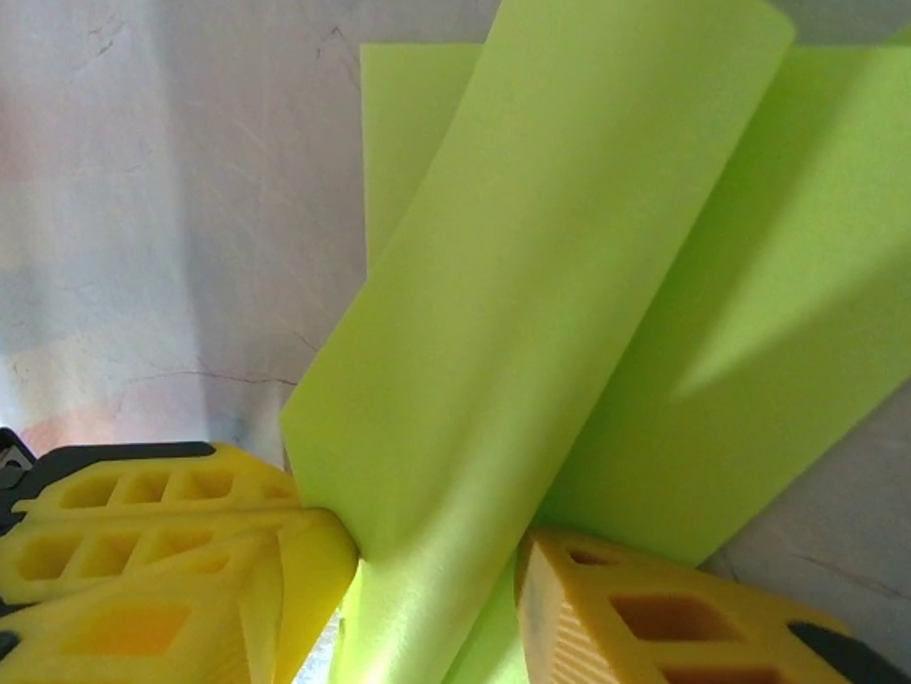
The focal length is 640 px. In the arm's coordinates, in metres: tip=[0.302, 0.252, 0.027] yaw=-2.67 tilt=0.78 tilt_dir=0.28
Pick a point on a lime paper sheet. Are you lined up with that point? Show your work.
Lime paper sheet: pixel (625, 70)
Where the gripper would land if lowered vertically: (423, 544)
Offset right in the picture: about 0.025 m
Offset up in the picture: about 0.066 m
Picture right, in the arm's axes = (cos(yaw), sin(yaw)) = (cos(-2.67), sin(-2.67)) = (-0.891, -0.454)
Picture up, in the arm's axes = (-sin(yaw), cos(yaw)) = (0.454, -0.891)
Move = offset right * picture right + offset up * picture up = 0.025 * (-0.891, -0.454) + 0.066 * (0.454, -0.891) = (0.008, -0.070) m
Target = tip + move = (0.302, 0.252) + (0.008, -0.070) = (0.310, 0.182) m
Length of the move = sqrt(0.008^2 + (-0.070)^2) = 0.070 m
Lined up (within 0.02 m)? 0.070 >= 0.02, so no
